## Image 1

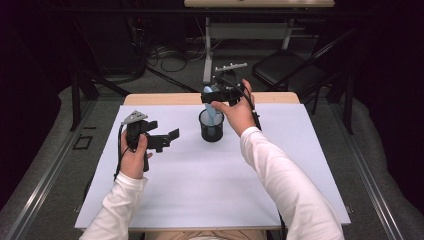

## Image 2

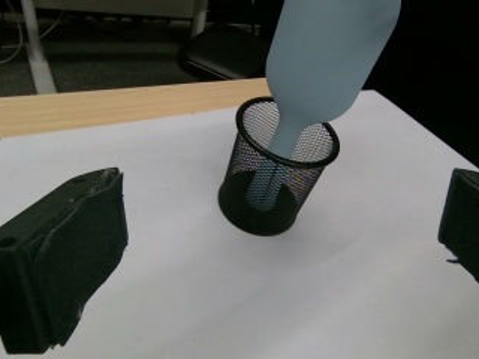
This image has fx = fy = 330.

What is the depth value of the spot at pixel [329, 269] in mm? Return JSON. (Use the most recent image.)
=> {"estimate_mm": 298}
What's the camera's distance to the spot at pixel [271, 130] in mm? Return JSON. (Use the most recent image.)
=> {"estimate_mm": 316}
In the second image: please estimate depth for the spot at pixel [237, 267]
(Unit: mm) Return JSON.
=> {"estimate_mm": 280}
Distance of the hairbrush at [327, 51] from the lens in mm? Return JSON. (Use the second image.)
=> {"estimate_mm": 207}
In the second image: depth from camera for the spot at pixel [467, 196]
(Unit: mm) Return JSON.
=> {"estimate_mm": 79}
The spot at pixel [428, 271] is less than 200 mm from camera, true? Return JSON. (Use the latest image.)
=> {"estimate": false}
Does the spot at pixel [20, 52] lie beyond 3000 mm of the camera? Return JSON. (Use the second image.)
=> {"estimate": false}
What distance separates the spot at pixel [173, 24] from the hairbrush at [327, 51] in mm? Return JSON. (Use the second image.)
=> {"estimate_mm": 2231}
